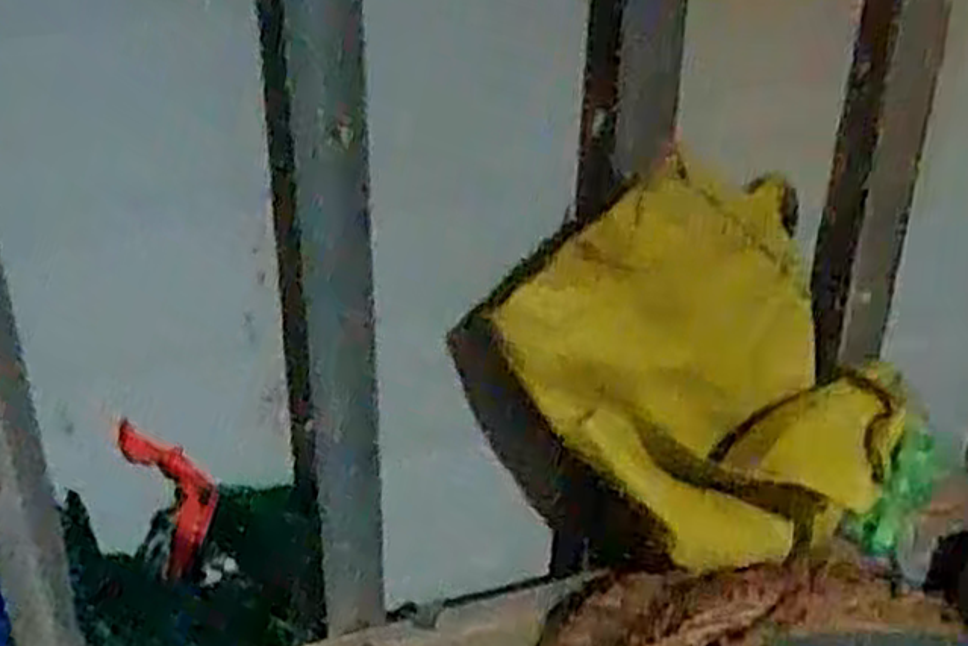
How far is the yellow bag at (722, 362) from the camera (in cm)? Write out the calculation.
Endpoints: (611, 206), (830, 534)
True size ≈ 24.9 cm
Size in pixels = √((830 − 611)² + (534 − 206)²) = 394 px
Focal length ≈ 1120 px
Distance from the camera = focal length × true size / size in pixels = 1120 × 24.9 / 394 = 70.8 cm
